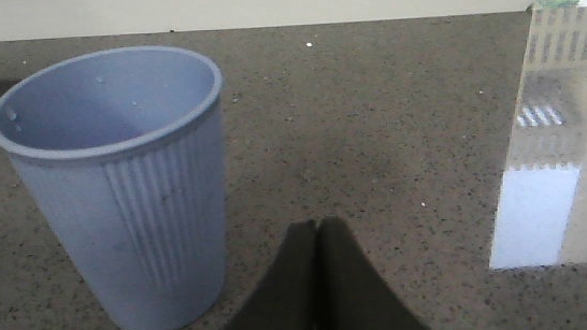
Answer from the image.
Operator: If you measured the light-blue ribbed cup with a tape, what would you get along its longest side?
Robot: 11.9 cm.
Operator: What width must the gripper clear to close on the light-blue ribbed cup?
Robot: 7.1 cm.
